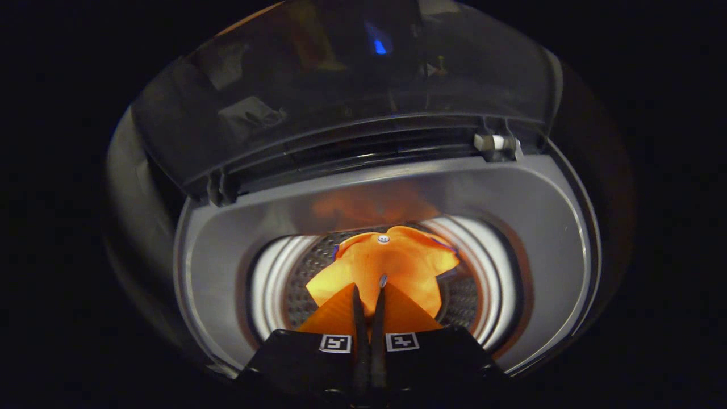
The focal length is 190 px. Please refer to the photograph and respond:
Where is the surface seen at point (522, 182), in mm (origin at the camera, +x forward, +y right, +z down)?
(102, 114, -25)

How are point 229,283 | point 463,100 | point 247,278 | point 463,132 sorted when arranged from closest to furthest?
point 463,100 → point 463,132 → point 229,283 → point 247,278

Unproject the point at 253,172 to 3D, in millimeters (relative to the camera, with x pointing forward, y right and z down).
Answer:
(127, -93, -36)

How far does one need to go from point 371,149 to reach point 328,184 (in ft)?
0.135

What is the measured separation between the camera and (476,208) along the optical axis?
0.452 feet

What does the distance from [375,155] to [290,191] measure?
0.065m

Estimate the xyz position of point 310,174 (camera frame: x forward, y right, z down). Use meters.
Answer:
(0.124, -0.041, -0.030)

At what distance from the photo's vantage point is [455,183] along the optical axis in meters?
0.117

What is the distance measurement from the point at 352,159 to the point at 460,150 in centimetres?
7.9

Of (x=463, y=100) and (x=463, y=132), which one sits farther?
(x=463, y=132)

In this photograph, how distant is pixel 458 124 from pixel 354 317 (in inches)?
6.09

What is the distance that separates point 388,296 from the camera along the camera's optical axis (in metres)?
0.114

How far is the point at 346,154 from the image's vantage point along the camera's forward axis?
0.410 ft

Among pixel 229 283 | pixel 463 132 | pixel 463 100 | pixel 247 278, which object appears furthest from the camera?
pixel 247 278

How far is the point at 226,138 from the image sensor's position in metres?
0.094

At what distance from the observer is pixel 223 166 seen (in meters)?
0.112

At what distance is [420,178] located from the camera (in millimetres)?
112

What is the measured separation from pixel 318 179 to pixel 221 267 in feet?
0.457

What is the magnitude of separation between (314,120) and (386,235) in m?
0.117

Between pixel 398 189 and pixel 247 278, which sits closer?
pixel 398 189

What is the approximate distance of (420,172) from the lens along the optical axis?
10.9 centimetres

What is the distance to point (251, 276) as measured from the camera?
16.1 centimetres

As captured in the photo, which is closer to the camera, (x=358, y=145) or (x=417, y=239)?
(x=358, y=145)
